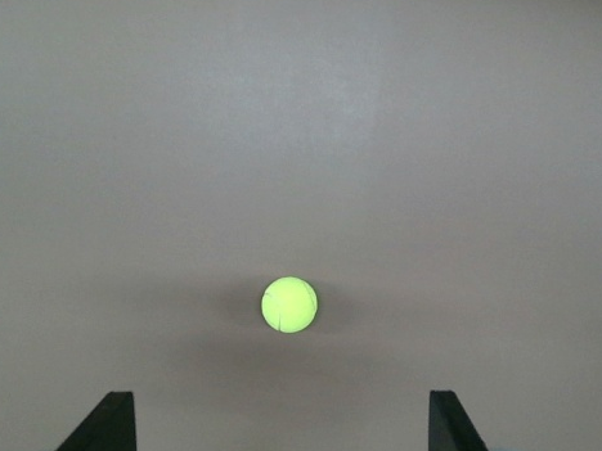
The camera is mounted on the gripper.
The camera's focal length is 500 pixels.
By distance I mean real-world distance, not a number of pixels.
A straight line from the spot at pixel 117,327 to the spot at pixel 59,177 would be 18 cm long.
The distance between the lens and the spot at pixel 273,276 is 58 cm.
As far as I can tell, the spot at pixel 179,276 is 58 cm from the camera.
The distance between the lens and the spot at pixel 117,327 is 59 cm.
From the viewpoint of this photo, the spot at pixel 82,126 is 55 cm away.
